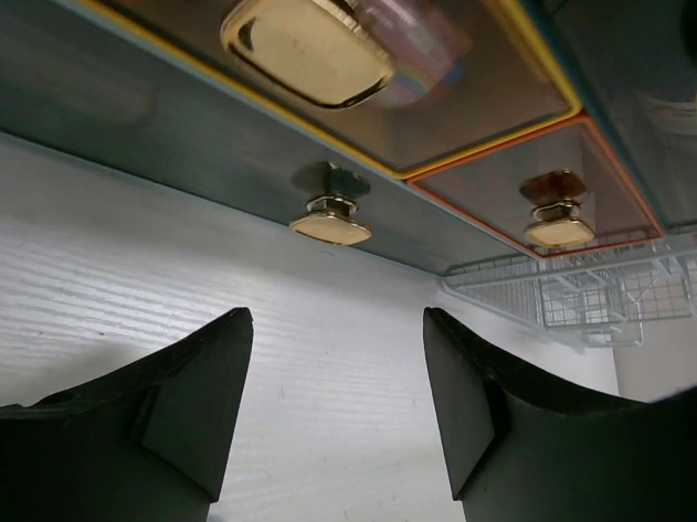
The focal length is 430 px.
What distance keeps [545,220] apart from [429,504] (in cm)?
20.5

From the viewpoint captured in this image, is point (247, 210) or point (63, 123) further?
point (247, 210)

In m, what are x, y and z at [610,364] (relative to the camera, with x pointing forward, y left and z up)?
(0.712, -0.439, -0.174)

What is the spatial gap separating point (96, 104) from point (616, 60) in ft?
0.500

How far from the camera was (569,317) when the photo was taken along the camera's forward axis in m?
0.498

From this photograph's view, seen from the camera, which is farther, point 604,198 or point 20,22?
point 604,198

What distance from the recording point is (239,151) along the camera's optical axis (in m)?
0.162

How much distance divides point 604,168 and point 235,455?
0.654 feet

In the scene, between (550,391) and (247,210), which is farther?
(247,210)

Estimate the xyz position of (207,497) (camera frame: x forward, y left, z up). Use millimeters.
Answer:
(105, 35, -58)

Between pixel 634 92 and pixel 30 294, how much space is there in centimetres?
20.6

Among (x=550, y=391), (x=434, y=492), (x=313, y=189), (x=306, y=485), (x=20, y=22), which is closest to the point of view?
(x=550, y=391)

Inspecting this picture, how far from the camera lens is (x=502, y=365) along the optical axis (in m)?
0.089

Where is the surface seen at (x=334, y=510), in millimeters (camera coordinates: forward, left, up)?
(227, 8, -133)

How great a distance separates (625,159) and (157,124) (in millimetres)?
173

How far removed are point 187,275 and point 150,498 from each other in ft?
0.414

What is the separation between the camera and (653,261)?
0.839 feet

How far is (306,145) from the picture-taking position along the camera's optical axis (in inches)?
6.21

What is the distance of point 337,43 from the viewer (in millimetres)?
95

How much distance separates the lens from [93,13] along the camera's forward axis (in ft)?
0.328

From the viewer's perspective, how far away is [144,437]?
7.5 centimetres

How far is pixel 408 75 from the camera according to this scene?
0.405ft

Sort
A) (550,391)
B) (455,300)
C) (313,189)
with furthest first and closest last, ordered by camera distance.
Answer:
(455,300), (313,189), (550,391)
